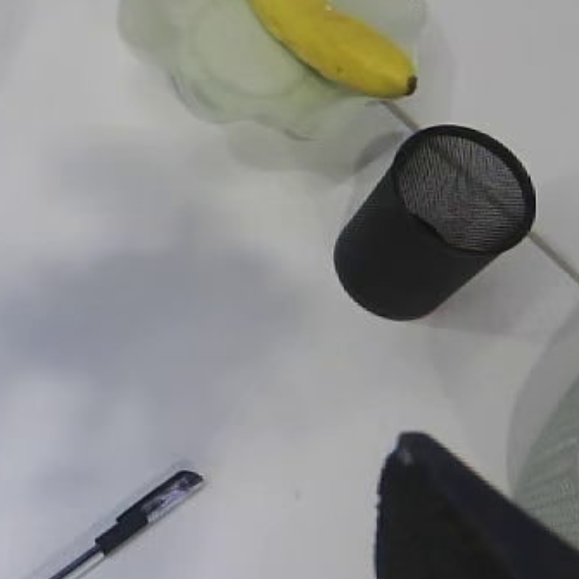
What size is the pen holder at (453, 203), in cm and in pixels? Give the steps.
True size: about 12.6 cm
Opposite edges: (344, 286), (510, 153)
Size in pixels = sqrt((510 - 344)^2 + (286 - 153)^2) = 213 px
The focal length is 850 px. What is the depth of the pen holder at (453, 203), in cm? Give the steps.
Depth = focal length * true size / size in pixels = 850 * 12.6 / 213 = 50.3 cm
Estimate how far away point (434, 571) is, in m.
0.10
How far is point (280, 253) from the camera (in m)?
0.56
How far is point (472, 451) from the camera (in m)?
0.52
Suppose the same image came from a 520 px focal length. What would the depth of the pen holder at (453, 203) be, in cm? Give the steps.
Depth = focal length * true size / size in pixels = 520 * 12.6 / 213 = 30.8 cm
